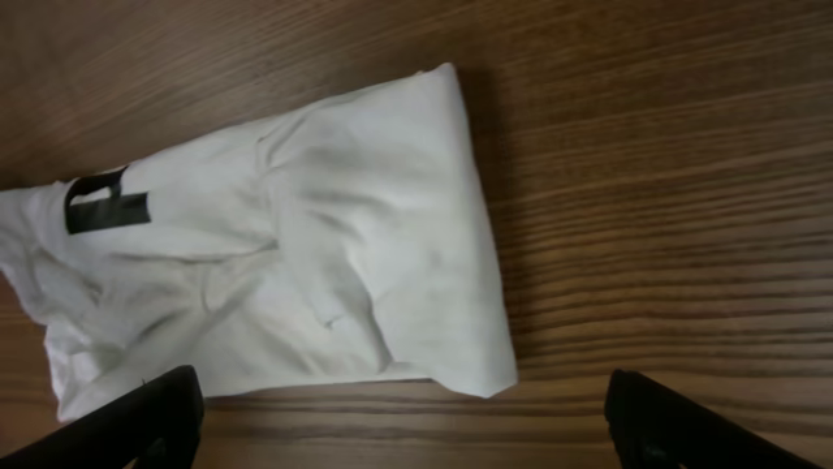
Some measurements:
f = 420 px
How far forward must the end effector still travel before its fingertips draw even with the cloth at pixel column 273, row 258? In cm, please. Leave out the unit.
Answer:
15.6
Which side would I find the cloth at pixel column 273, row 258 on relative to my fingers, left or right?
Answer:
left
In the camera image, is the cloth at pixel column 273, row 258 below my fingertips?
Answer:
no
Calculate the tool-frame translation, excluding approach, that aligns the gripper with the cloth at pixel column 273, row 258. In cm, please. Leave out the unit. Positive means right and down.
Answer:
[-8.6, 5.0]
